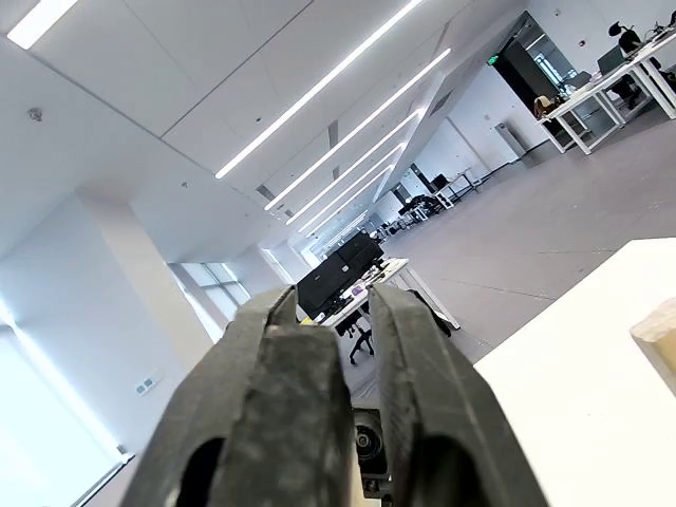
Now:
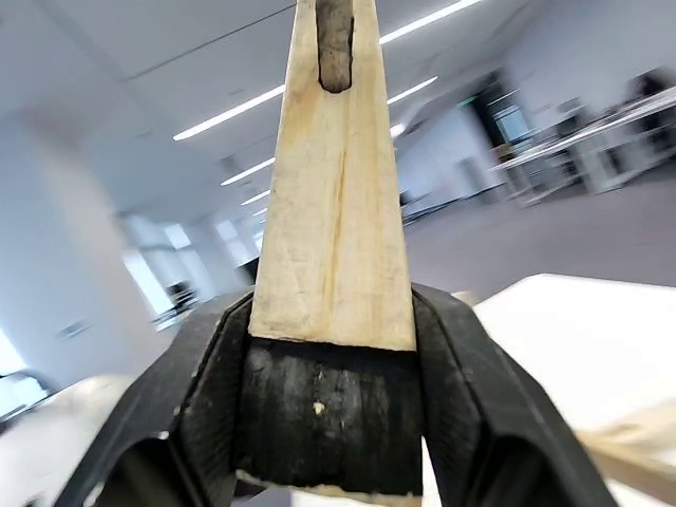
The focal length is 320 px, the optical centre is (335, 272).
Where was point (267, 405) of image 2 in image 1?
moved
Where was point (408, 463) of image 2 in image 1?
on the gripper
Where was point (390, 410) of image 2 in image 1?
moved
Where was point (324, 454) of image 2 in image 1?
moved
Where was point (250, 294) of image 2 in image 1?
on the gripper
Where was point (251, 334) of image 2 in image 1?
moved
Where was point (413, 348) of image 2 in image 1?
moved
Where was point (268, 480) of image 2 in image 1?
on the gripper
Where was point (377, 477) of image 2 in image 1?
moved
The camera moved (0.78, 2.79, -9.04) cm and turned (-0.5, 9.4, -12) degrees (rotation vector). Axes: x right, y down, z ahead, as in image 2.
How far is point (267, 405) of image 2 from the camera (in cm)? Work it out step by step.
In image 1: it moved, so can't triangulate
Depth by eye ≈ 7.1 cm
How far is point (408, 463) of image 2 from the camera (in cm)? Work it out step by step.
In image 1: it moves with the camera, so can't triangulate
Depth by eye ≈ 6.6 cm
